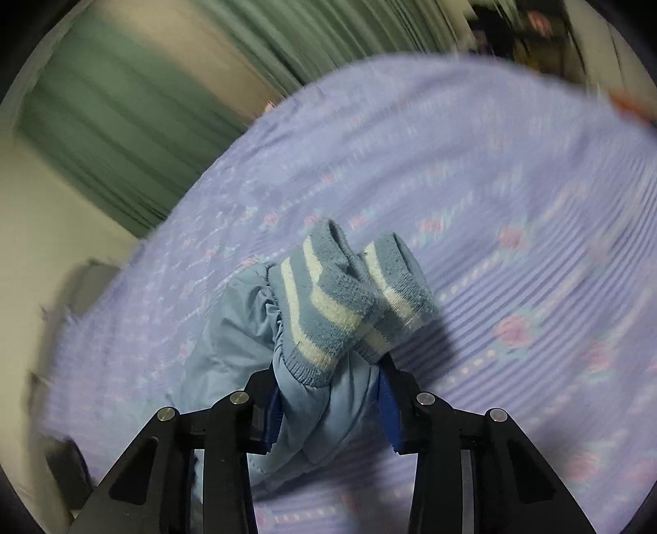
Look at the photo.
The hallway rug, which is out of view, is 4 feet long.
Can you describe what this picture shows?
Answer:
Two black gripper jaws hold a bunched light blue garment with a striped knit band above a lilac bed cover with a floral pattern, with green curtains in the background.
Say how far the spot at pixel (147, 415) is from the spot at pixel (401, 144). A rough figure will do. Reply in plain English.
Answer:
Best guess: 18 inches.
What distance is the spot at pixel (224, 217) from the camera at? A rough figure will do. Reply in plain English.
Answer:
Looks like 15 inches.
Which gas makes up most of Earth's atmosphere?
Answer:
Nitrogen
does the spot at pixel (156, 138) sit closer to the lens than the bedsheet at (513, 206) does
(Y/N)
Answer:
N
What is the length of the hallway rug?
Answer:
4 feet
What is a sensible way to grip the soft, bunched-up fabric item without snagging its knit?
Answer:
Pinch it gently, without yanking
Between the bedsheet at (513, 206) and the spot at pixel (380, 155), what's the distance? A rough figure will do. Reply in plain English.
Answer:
Roughly 6 inches.
